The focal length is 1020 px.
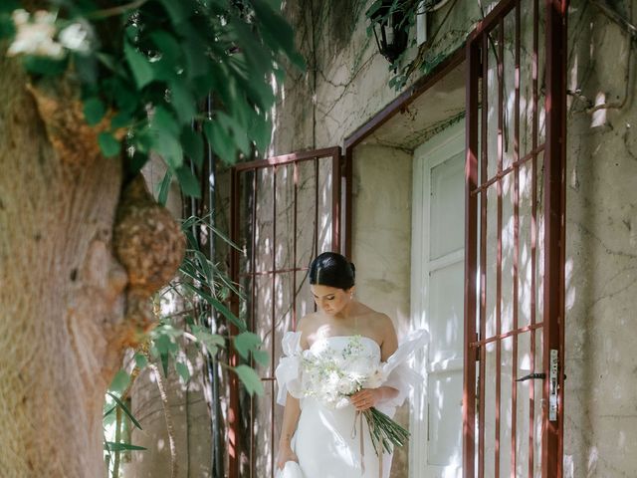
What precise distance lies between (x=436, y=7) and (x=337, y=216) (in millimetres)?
1517

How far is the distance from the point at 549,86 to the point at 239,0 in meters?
2.80

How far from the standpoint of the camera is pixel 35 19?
5.55ft

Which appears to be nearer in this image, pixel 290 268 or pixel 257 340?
pixel 257 340

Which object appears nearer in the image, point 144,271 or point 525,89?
point 144,271

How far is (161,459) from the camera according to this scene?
6.67m

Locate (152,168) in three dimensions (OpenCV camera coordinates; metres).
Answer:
(-1.11, -0.47, 6.82)

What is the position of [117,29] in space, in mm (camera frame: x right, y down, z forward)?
(-375, -392, 1905)

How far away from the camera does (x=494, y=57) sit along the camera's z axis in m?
4.02

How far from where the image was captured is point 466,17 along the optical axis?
425 cm

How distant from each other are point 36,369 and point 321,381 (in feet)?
7.49

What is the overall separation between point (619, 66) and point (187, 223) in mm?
2320

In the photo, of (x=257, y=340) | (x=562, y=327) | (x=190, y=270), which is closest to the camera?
(x=257, y=340)

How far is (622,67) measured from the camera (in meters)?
3.11

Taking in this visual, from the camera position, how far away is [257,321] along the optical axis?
6586 millimetres

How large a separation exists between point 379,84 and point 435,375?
1.57 metres

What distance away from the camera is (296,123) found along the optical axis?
6.44 m

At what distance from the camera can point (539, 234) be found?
352cm

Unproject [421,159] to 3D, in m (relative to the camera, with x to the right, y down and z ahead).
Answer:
(0.59, -0.45, 5.78)

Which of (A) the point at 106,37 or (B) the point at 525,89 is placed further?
(B) the point at 525,89

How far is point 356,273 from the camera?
223 inches

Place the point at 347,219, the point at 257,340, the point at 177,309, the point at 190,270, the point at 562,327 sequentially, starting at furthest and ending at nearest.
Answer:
the point at 177,309 → the point at 347,219 → the point at 190,270 → the point at 562,327 → the point at 257,340

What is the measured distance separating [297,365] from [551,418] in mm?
1430
